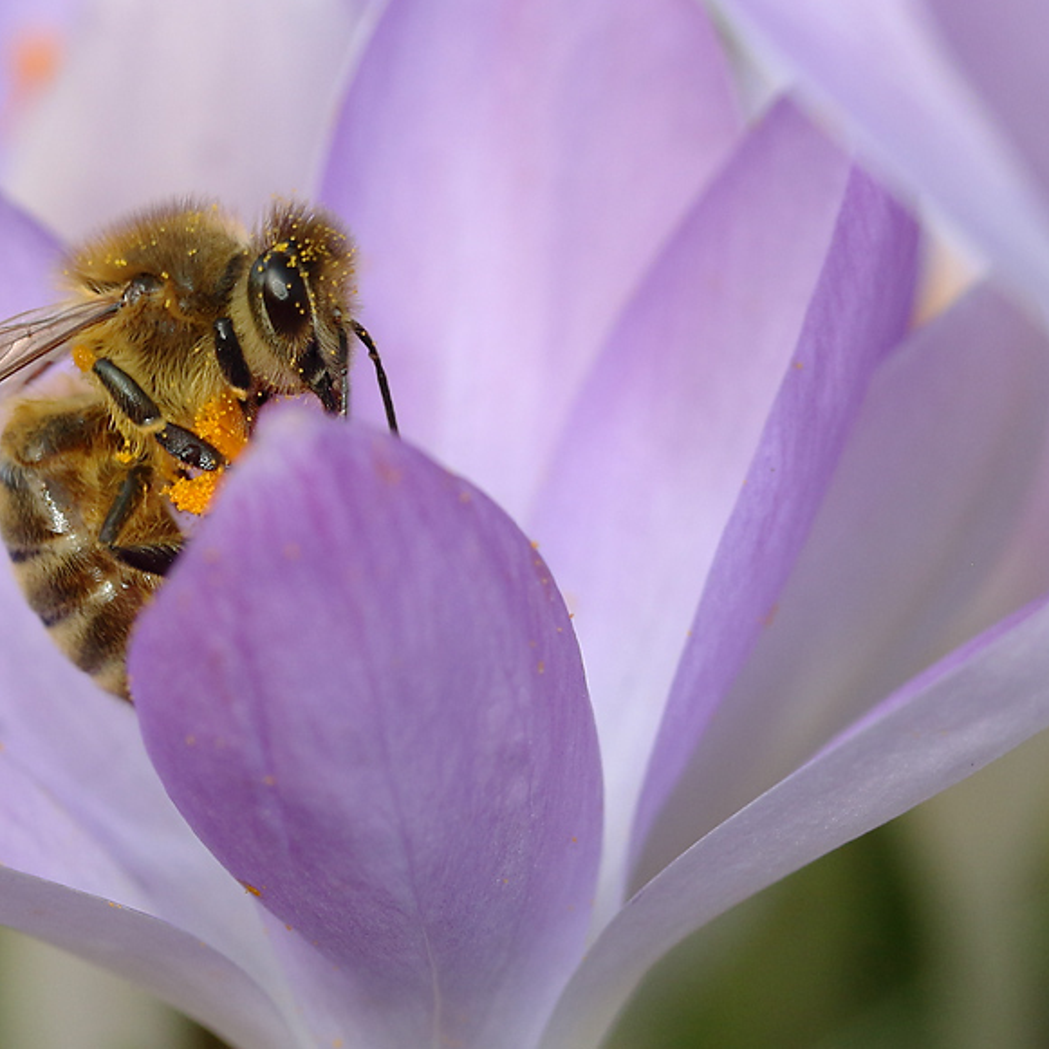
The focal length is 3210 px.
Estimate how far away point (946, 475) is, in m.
0.081
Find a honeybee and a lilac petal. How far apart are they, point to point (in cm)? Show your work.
Honeybee: at (132, 403), depth: about 8.3 cm
Lilac petal: at (679, 436), depth: about 8.6 cm
Offset across the image: about 1.5 cm
Depth offset = 8.6 - 8.3 = 0.3 cm
Distance = sqrt(offset across the image^2 + depth offset^2) = sqrt(1.5^2 + 0.3^2) = 1.5 cm
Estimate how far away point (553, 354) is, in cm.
9.1
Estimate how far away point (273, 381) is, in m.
0.084
